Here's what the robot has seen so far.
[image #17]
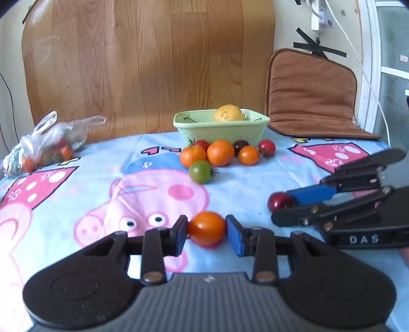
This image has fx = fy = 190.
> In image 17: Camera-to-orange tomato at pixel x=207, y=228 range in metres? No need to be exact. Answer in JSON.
{"estimate_m": 0.14}
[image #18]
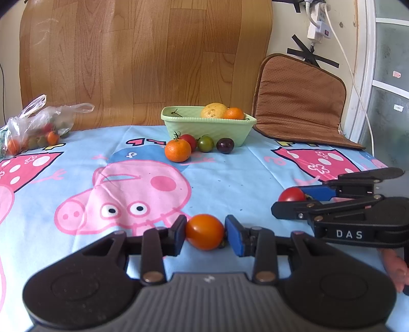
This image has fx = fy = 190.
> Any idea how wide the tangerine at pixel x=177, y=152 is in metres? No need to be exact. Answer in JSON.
{"estimate_m": 0.04}
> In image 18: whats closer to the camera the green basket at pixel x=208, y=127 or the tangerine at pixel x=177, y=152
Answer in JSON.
{"estimate": "tangerine"}
